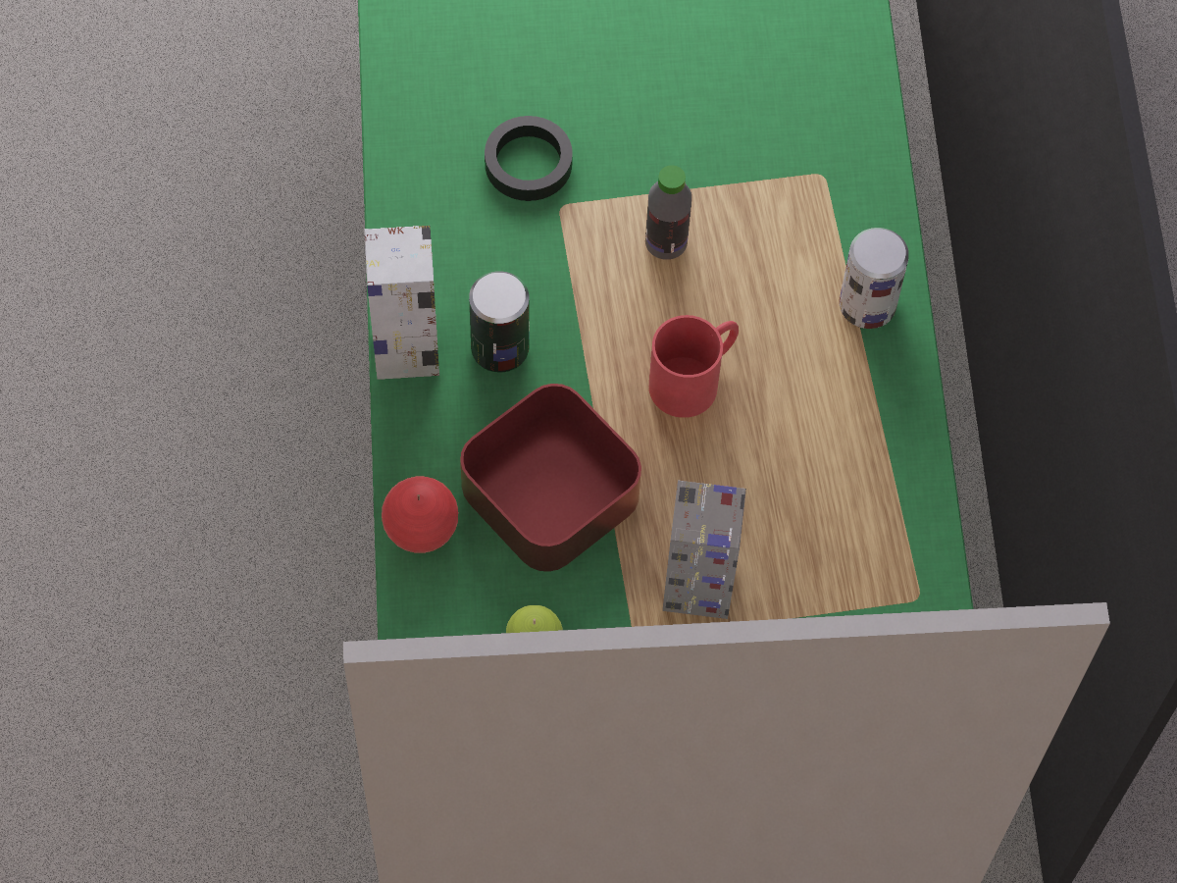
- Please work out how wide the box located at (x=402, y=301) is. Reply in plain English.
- About 0.07 metres, judging by the image.
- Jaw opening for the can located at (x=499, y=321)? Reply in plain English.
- Around 0.06 metres, I'd say.
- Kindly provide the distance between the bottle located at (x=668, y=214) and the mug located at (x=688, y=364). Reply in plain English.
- The distance is about 0.17 metres.
